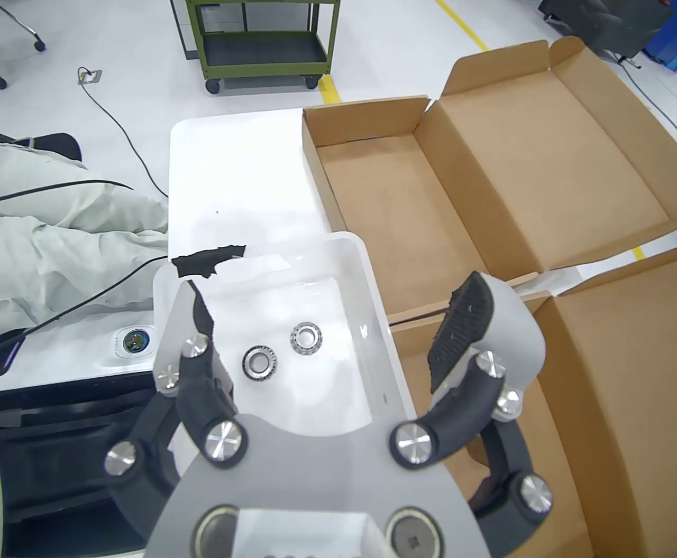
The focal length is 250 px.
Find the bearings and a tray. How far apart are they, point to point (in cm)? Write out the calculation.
Bearings: at (259, 363), depth ~ 28.2 cm
Tray: at (354, 296), depth ~ 28.8 cm
Offset in the image plane ~ 13.0 cm
Depth offset = 28.8 - 28.2 = 0.6 cm
Straight-line distance = sqrt(offset in the image plane**2 + depth offset**2) = sqrt(13.0**2 + 0.6**2) = 13.0 cm
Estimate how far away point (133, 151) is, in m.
1.088
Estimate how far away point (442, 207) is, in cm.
38.4
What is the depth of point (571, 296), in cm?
26.2
